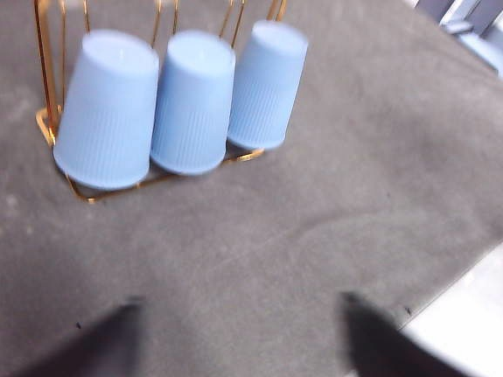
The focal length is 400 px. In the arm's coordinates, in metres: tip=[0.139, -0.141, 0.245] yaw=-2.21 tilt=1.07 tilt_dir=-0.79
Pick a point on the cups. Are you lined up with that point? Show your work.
Cups: at (192, 100)
Spot straight below the gripper: below the image
Error right in the image ≈ -0.020 m
Error up in the image ≈ 0.227 m
Image right, in the arm's axes = (cos(yaw), sin(yaw)) = (cos(-2.21), sin(-2.21)) = (-0.597, -0.803)
Image up, in the arm's axes = (-sin(yaw), cos(yaw)) = (0.803, -0.597)
Move = error right * image right + error up * image up = -0.020 * (-0.597, -0.803) + 0.227 * (0.803, -0.597) = (0.194, -0.119) m
New position = tip + move = (0.139, -0.141) + (0.194, -0.119) = (0.333, -0.260) m
Distance to move = sqrt(0.194^2 + (-0.119)^2) = 0.228 m
Lined up (within 0.02 m)? 0.228 >= 0.02, so no
